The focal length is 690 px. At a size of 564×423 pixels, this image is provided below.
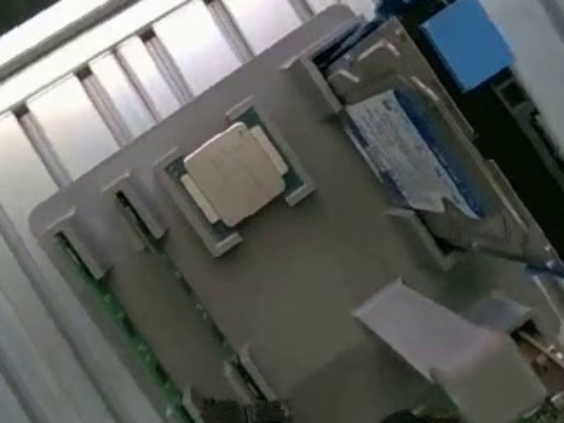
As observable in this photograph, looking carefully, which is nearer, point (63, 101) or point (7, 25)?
point (63, 101)

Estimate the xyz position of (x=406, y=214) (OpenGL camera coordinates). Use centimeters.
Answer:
(6.0, -0.1, -34.4)

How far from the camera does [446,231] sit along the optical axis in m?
0.320

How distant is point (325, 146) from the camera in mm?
368

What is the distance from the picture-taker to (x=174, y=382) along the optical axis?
1.193 ft

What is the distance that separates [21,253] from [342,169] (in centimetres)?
17.9

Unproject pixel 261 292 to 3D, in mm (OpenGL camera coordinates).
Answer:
(-12, -43, -368)

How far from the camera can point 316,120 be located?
0.367 metres

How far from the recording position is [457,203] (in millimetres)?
280

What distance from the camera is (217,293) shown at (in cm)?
36.5

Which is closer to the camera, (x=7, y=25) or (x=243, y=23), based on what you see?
(x=243, y=23)

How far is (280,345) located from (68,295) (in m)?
0.117

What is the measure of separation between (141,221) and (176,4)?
4.73 inches

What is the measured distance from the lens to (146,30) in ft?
1.185

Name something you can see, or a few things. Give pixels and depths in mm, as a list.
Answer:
- ram (113,300): 349 mm

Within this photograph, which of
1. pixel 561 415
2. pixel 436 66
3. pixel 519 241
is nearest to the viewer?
pixel 436 66

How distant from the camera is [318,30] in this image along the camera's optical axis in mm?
364

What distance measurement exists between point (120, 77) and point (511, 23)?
0.712ft
